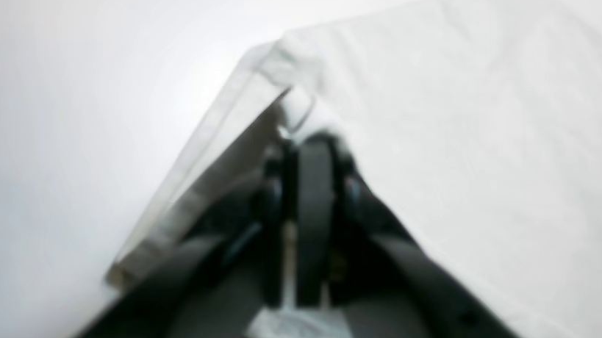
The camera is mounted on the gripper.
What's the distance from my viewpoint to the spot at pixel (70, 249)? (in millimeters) Close to 183 mm.
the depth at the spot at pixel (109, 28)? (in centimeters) 21.3 cm or so.
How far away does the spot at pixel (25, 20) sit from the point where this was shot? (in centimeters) It's 19.9 cm away.
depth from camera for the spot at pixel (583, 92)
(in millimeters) The depth is 342 mm.
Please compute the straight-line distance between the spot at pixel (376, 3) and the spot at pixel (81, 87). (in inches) That's roughly 7.7 in.
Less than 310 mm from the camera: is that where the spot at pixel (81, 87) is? Yes.
